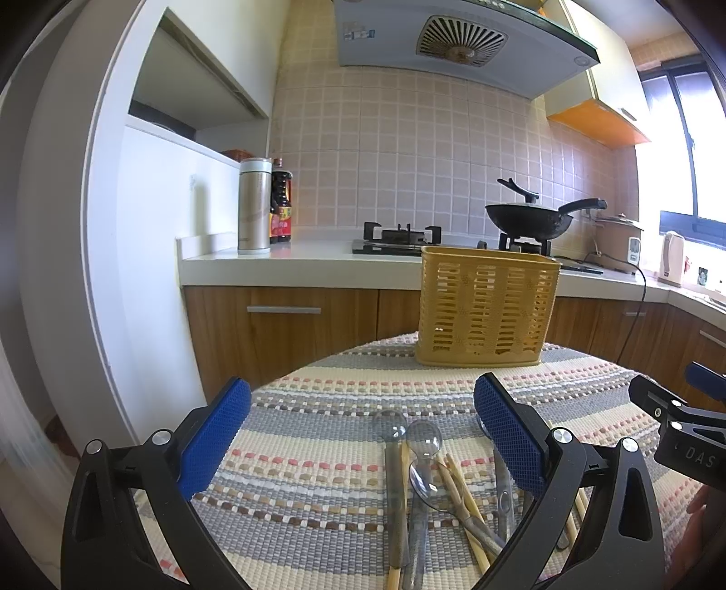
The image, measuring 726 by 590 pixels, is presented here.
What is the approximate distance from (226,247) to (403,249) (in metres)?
0.458

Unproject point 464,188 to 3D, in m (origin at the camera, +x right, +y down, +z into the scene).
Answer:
(0.412, -0.454, 1.008)

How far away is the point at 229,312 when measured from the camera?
50.5 centimetres

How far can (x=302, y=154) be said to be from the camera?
3.129ft

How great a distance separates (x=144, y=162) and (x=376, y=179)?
2.724 feet

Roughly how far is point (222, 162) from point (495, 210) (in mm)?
808

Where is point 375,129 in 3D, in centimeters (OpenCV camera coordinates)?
(5.1, -66.5, 93.6)

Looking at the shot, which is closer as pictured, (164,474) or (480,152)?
(164,474)

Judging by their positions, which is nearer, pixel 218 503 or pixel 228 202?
pixel 218 503

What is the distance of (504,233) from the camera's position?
0.810 m

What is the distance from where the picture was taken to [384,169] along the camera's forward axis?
98.4 cm

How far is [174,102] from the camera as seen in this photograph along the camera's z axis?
0.574m

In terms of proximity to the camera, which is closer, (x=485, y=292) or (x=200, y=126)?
(x=485, y=292)

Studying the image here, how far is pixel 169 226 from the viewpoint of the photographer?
42.2 centimetres

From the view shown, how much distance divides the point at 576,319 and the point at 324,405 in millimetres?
632

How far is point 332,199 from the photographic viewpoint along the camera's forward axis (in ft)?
3.310

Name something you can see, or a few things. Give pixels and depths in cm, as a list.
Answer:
- striped woven cloth (327, 395): 29.1 cm
- black wok (531, 218): 68.1 cm
- yellow slotted utensil basket (486, 307): 31.9 cm
- steel flask (254, 204): 51.4 cm
- white counter (295, 263): 47.2 cm

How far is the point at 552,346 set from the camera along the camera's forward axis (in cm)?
37.8
